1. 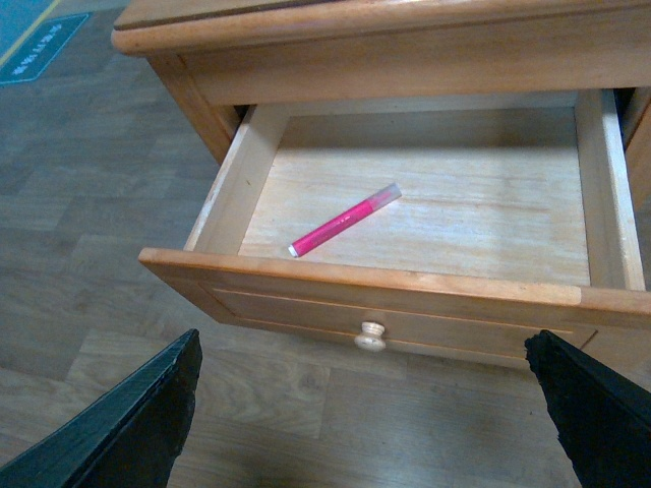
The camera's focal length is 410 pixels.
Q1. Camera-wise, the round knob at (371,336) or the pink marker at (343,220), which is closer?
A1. the round knob

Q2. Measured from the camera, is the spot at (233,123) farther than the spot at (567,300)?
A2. yes

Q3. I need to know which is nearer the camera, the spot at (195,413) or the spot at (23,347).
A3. the spot at (195,413)

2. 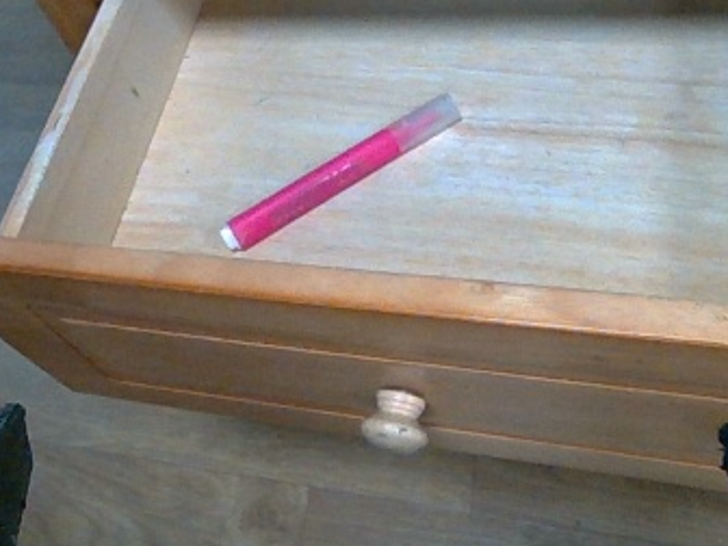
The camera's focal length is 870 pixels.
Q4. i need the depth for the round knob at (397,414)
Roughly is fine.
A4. ~318 mm

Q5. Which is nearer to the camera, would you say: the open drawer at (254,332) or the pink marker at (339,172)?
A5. the open drawer

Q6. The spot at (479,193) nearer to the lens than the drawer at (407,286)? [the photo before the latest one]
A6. no

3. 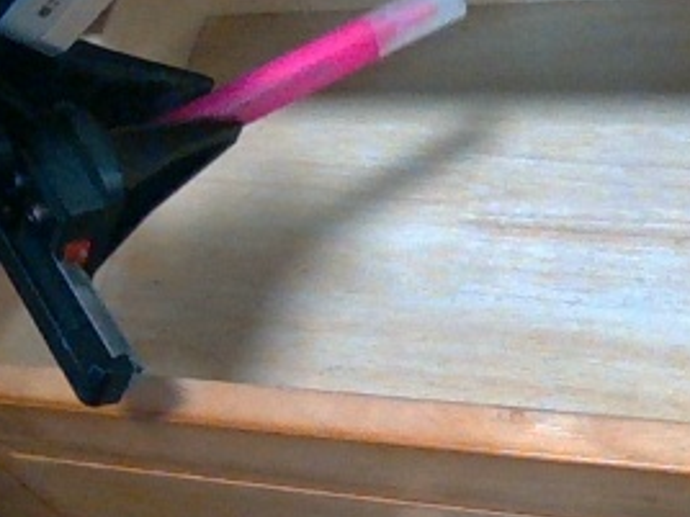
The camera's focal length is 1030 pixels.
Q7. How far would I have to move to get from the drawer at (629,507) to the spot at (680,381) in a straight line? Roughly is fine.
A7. ~111 mm

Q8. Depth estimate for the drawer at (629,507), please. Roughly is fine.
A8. ~263 mm

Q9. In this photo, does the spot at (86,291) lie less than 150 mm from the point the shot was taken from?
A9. no

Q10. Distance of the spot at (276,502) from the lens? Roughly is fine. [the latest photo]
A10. ~313 mm

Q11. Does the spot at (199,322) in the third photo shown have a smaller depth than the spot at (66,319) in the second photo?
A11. no

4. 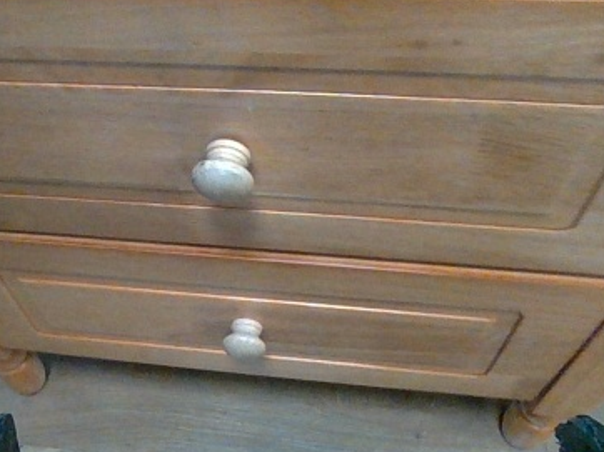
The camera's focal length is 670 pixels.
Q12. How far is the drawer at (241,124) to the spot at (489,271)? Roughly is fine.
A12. ~145 mm

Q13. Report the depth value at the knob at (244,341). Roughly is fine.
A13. ~373 mm

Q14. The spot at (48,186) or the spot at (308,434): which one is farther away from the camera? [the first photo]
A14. the spot at (48,186)

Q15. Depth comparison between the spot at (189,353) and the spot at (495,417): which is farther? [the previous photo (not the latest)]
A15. the spot at (189,353)

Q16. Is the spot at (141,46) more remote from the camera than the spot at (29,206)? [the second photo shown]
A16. yes

